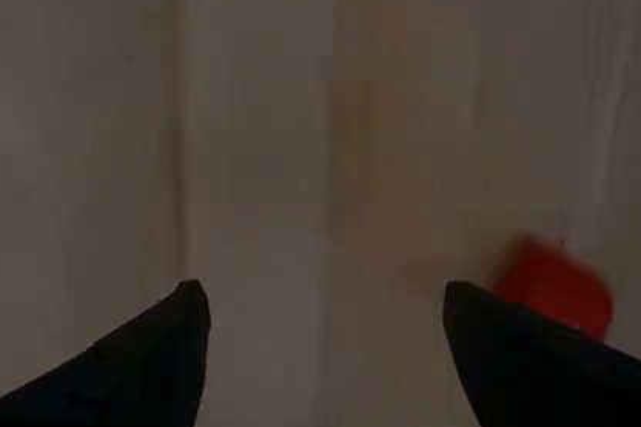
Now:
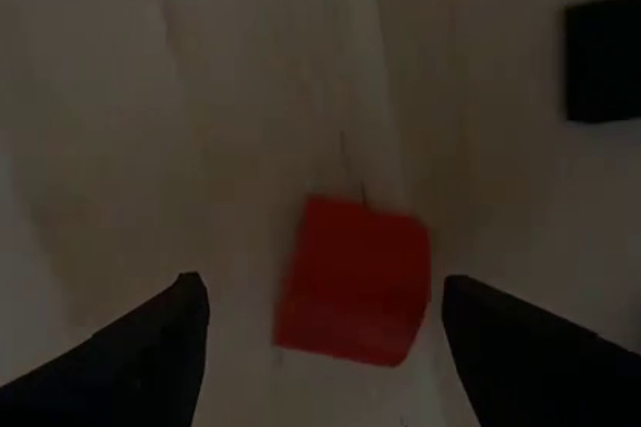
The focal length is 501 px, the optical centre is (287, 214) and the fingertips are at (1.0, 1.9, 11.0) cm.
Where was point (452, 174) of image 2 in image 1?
[624, 247]
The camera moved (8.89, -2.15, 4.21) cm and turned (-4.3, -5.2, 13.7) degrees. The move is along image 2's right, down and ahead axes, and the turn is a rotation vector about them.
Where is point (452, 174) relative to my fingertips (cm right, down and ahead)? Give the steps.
Match in image 1: (624, 247)
Lens distortion: small
Without the rotation = (624, 247) rotated by (4.3, 5.2, -13.7) degrees = (689, 118)
Parallax in x = 689 − 452 = 237 px
Pixels from centre = 689 − 287 = 402 px
Depth = (focal length × move right − pixels from centre × move ahead) / parallax = (501 × 8.89 − 402 × 4.21) / 237 = (4453.89 − 1692.42) / 237 = 2761.47 / 237 = 11.7 cm
Right of the camera = (x − centre x) × depth / focal length = (452 − 287) × 11.7 / 501 = 3.9 cm
Down from the camera = (y − centre y) × depth / focal length = (174 − 214) × 11.7 / 501 = -0.9 cm
From the fingertips = (right, down, depth) − fingertips = (3.9, -0.9, 11.7) − (1.0, 1.9, 11.0) = (2.9, -2.8, 0.7) cm
Between the fingers? no
